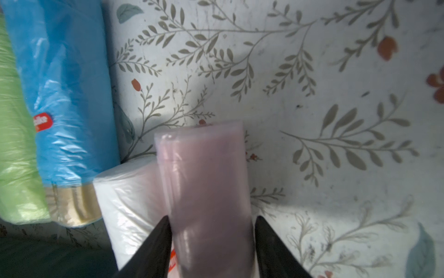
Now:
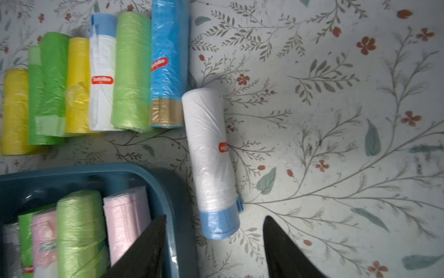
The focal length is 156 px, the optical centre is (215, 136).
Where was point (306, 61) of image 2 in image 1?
[318, 106]
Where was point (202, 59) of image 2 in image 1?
[138, 88]
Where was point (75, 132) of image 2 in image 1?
out of view
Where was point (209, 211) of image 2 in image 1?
out of view
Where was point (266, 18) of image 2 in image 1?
[243, 11]
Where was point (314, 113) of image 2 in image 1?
[324, 200]
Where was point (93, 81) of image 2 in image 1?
out of view
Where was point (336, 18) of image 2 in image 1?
[390, 15]
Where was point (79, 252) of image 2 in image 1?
out of view
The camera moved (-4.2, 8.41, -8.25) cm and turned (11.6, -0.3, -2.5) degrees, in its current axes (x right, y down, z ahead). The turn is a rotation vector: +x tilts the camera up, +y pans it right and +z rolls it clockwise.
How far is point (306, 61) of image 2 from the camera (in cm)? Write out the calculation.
In image 1: (318, 106)
Lens distortion: small, but non-square pixels can throw off triangulation
Estimated depth ≈ 17.5 cm
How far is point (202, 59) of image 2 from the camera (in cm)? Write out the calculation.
In image 1: (138, 88)
Lens distortion: small, but non-square pixels can throw off triangulation
Estimated depth ≈ 20.9 cm
